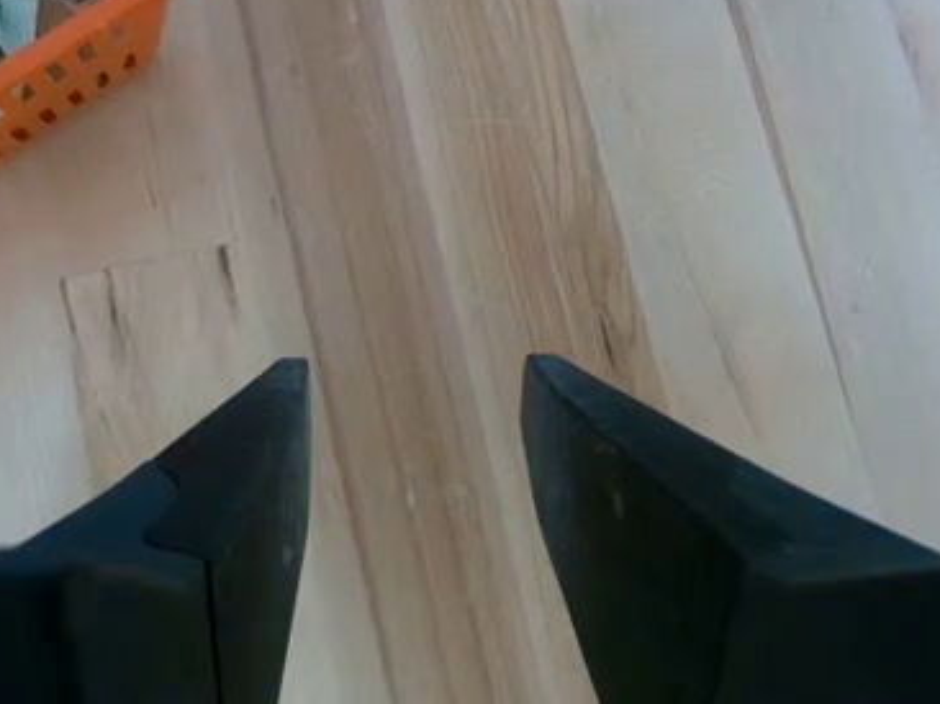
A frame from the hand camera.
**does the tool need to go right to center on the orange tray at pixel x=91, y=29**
No

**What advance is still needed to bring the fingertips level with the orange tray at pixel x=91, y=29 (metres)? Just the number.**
0.05

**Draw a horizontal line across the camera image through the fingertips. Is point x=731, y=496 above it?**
No

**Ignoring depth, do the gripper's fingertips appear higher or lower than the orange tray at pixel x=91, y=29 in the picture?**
Lower

